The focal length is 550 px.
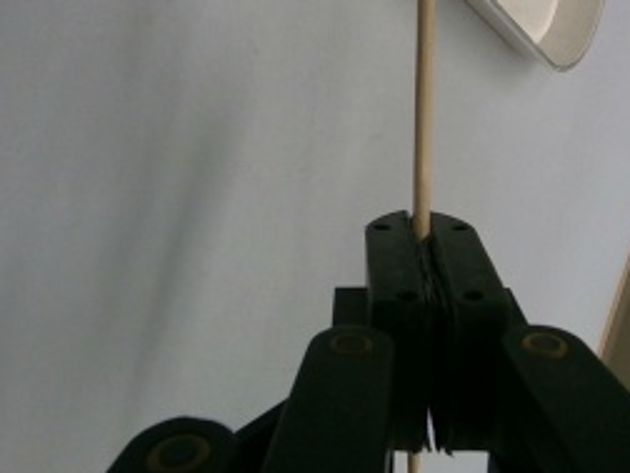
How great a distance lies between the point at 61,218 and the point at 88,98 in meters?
0.024

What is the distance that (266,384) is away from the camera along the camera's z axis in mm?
164

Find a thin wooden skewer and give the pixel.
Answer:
(421, 86)

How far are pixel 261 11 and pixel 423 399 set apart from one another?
98 mm

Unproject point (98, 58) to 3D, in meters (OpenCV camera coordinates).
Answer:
(-0.042, -0.035, 0.110)

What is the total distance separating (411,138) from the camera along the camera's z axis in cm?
18.1

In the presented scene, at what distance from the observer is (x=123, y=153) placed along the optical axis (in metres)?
0.118

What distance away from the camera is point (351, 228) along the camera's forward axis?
0.172 metres

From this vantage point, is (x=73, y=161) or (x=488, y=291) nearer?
(x=488, y=291)

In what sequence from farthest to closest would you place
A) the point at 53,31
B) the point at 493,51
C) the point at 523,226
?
the point at 523,226 > the point at 493,51 > the point at 53,31

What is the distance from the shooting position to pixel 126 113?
0.380ft

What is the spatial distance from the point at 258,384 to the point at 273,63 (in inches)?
3.54

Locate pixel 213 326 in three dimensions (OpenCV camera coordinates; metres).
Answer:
(-0.026, 0.023, 0.146)

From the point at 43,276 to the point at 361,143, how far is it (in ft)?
0.304

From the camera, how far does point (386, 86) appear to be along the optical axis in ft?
0.544

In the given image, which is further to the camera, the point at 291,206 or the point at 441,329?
the point at 291,206

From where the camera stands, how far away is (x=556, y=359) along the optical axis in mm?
65

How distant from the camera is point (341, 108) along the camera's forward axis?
15.6cm
